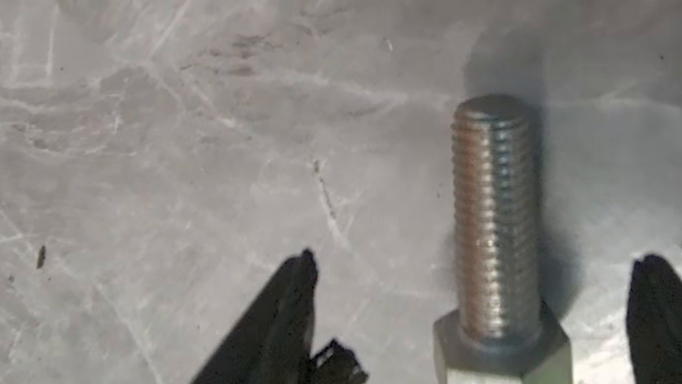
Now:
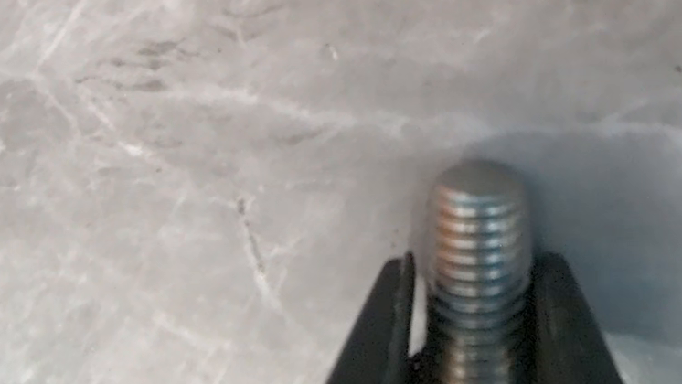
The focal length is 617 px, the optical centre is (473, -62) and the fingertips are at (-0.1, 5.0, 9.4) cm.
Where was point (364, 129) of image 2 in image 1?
[414, 104]
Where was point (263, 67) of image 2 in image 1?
[333, 56]
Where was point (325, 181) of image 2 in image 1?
[383, 146]
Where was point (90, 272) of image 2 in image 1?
[193, 220]
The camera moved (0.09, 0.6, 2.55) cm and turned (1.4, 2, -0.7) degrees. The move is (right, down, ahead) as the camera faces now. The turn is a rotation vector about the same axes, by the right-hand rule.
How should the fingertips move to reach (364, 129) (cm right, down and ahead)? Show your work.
In image 1: (414, 104)
Lens distortion: small
With the camera's turn undone = (414, 104) rotated by (-1.4, -2, 0.7) degrees = (390, 120)
Shift in x = 390 − 364 = 26 px
Pixels from centre = 390 − 473 = -83 px
Depth = (focal length × move right − pixels from centre × move ahead) / shift = (617 × 0.09 − (-83) × 2.55) / 26 = (55.53 − (-211.65)) / 26 = 267.18 / 26 = 10.3 cm
Right of the camera ≈ -1.8 cm
Down from the camera ≈ 3.0 cm
Offset = (right, down, depth) − fingertips = (-1.8, 3.0, 10.3) − (-0.1, 5.0, 9.4) = (-1.7, -2.0, 0.9) cm
Between the fingers? no
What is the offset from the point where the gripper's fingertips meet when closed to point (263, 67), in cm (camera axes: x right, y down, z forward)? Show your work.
In image 1: (333, 56)
Lens distortion: small
With the camera's turn undone = (333, 56) rotated by (-1.4, -2, 0.7) degrees = (308, 71)
Shift in x = 308 − 263 = 45 px
Pixels from centre = 308 − 473 = -165 px
Depth = (focal length × move right − pixels from centre × move ahead) / shift = (617 × 0.09 − (-165) × 2.55) / 45 = (55.53 − (-420.75)) / 45 = 476.28 / 45 = 10.6 cm
Right of the camera = (x − centre x) × depth / focal length = (263 − 473) × 10.6 / 617 = -3.6 cm
Down from the camera = (y − centre y) × depth / focal length = (67 − (-62)) × 10.6 / 617 = 2.2 cm
Offset = (right, down, depth) − fingertips = (-3.6, 2.2, 10.6) − (-0.1, 5.0, 9.4) = (-3.5, -2.8, 1.2) cm
Between the fingers? no
